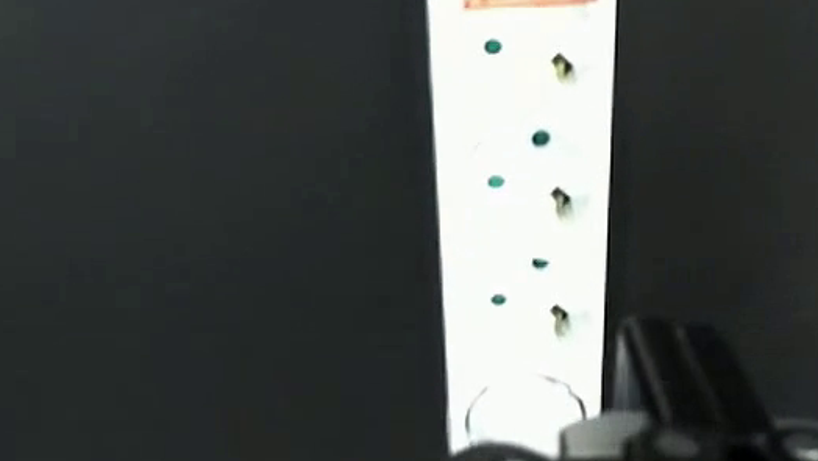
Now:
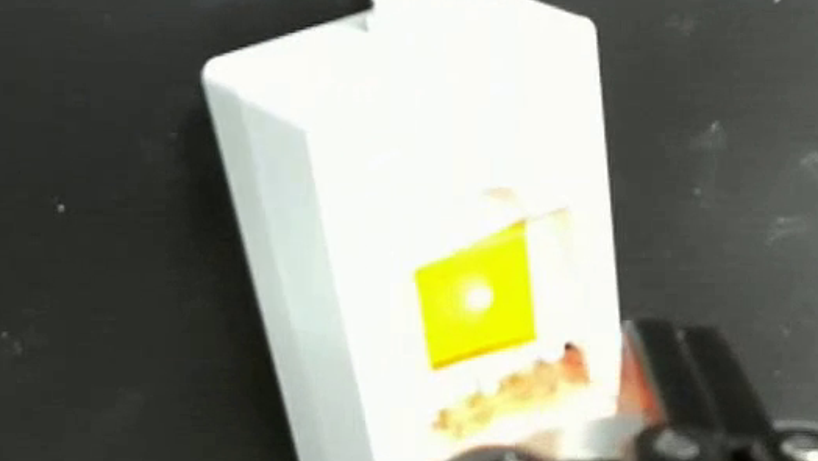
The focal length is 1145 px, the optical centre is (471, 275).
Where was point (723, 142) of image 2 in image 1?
out of view
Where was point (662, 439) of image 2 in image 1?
on the gripper
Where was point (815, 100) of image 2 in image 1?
out of view
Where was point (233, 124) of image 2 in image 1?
out of view
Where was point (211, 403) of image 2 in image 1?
out of view
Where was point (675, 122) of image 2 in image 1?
out of view
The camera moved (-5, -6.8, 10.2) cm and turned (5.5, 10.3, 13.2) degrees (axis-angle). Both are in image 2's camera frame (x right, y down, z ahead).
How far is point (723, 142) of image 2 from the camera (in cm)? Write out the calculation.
Same point in image 1: out of view, so can't triangulate
Depth by eye: about 23.0 cm
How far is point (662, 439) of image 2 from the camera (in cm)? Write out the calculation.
Same point in image 1: it moves with the camera, so can't triangulate
Depth by eye: about 12.9 cm
